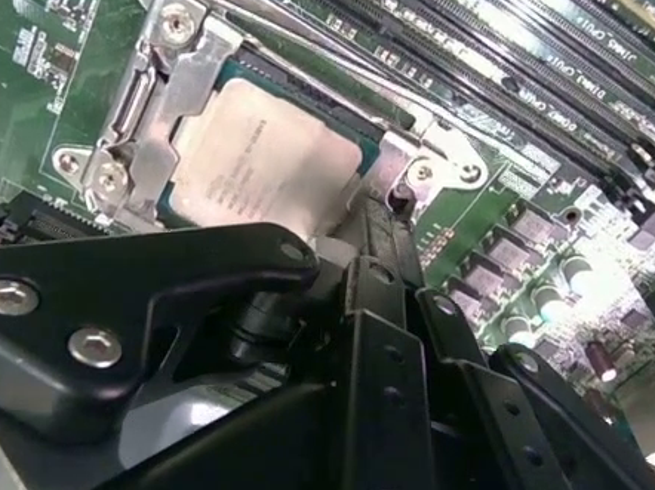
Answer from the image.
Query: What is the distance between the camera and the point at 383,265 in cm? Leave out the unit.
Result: 12.5
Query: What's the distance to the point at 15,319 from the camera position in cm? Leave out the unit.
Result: 6.8
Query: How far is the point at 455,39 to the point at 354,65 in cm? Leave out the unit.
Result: 2.5
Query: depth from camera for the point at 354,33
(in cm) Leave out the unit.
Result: 14.1
